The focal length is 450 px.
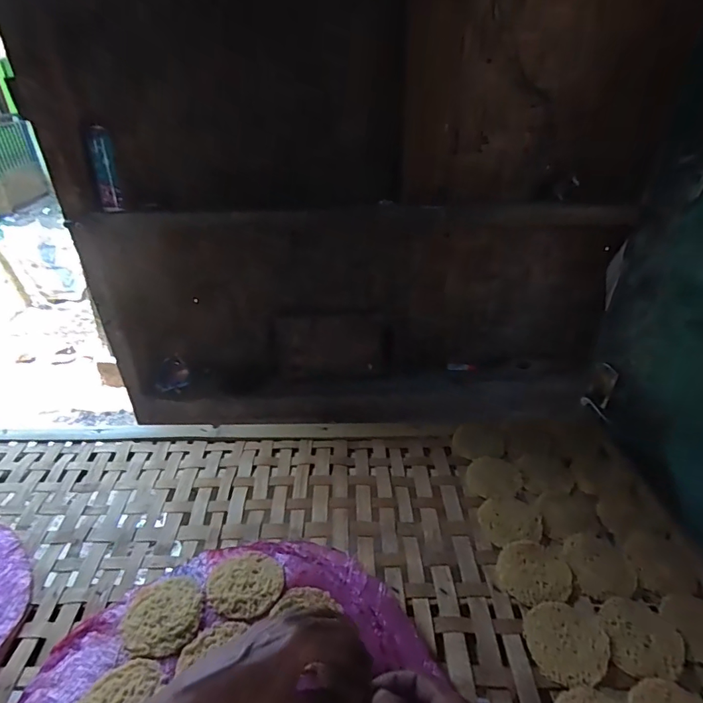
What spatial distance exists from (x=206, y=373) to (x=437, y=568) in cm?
67.9

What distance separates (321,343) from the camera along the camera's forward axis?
0.987 m

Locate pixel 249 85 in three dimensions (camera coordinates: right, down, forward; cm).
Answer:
(-17.4, -45.6, 77.8)

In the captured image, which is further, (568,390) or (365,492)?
(568,390)

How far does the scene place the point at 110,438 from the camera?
2.446 ft

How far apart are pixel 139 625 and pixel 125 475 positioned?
0.281 meters

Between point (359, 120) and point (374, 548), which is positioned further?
point (359, 120)

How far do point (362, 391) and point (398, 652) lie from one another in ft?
2.002

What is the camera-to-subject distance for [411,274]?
941mm

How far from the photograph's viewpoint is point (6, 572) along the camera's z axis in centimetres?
54.4

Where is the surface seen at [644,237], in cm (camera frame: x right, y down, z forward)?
(39.6, -15.3, 61.3)

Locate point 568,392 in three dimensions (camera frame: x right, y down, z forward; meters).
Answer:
(0.452, 0.085, 0.946)

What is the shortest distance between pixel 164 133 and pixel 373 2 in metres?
0.406

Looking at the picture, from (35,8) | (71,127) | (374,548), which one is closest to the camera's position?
(374,548)

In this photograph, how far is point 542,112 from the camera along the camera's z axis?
0.781 m

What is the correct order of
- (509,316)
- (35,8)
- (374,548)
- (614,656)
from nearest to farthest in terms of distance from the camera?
(614,656) < (374,548) < (35,8) < (509,316)

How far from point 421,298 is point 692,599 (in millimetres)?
638

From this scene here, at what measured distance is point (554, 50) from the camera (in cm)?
73.1

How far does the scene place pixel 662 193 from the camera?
577 mm

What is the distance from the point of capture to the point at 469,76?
2.499 ft

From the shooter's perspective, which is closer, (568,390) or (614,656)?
(614,656)

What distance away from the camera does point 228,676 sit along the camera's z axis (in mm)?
336

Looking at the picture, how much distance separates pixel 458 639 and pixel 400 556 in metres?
0.108
